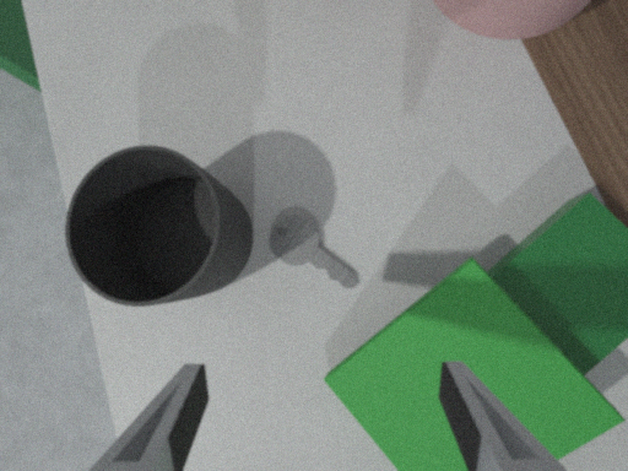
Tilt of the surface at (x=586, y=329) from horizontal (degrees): 0
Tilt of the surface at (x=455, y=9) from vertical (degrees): 4
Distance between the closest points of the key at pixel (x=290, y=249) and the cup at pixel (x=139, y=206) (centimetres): 0.7
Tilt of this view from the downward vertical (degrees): 9
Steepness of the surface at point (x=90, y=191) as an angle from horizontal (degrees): 90
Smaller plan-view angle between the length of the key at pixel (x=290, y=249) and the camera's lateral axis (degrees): 37
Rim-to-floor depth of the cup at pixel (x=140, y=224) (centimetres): 3.7
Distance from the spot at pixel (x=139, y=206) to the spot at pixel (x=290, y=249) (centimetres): 6.3
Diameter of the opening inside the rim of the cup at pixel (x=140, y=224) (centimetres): 4.8
